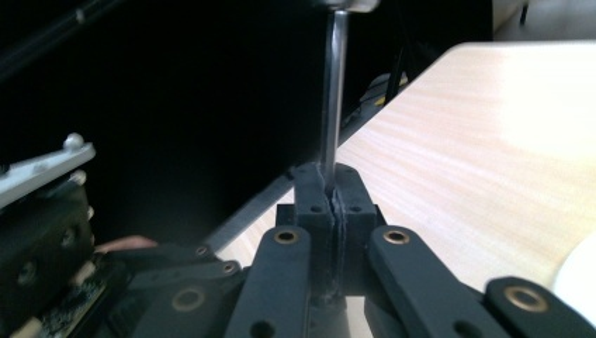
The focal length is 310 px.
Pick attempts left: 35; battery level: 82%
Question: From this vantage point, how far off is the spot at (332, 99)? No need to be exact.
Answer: 9 cm

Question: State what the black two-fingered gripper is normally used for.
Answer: It is normally used for grasping and holding objects.

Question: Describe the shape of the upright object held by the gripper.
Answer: Long, thin and straight

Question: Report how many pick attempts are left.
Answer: There are 35 pick attempts left.

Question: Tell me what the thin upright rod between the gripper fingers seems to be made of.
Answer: Shiny metal

